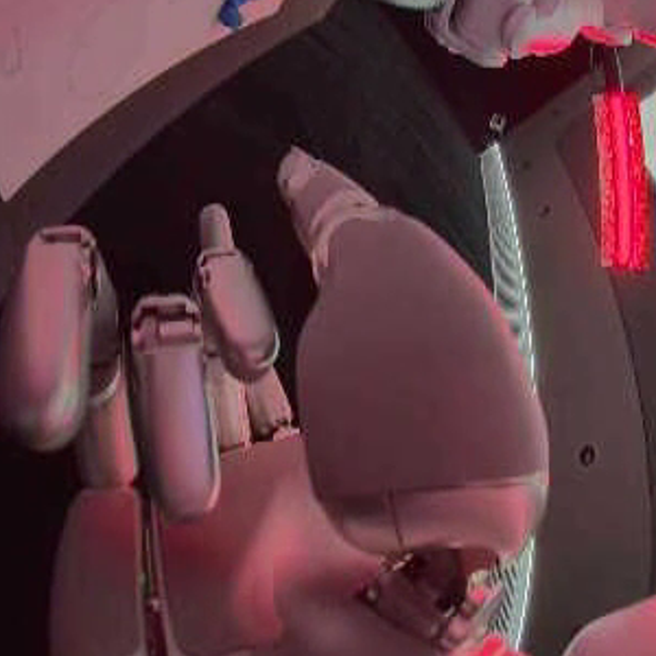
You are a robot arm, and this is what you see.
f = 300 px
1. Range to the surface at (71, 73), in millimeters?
98 mm
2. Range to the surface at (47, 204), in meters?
0.159 m
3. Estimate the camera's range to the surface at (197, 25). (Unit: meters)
0.183 m
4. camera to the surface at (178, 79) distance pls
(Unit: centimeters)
23.9 cm
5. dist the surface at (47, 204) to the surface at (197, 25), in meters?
0.182 m
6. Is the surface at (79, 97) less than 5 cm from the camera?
no
